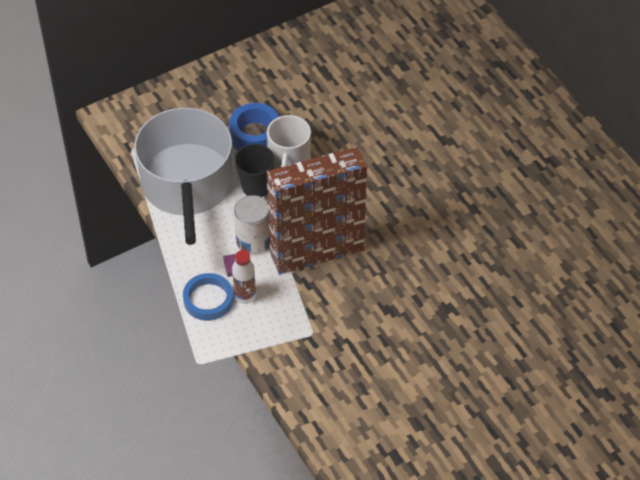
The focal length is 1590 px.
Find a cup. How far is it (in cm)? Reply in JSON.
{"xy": [254, 168], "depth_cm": 336.0}
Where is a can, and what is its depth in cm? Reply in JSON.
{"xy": [252, 224], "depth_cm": 317.3}
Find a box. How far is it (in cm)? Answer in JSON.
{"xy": [317, 210], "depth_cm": 310.2}
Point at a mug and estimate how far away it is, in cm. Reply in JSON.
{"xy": [289, 140], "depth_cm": 340.9}
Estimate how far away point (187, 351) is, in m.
3.939
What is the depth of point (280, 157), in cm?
332.4
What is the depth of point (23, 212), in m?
4.197
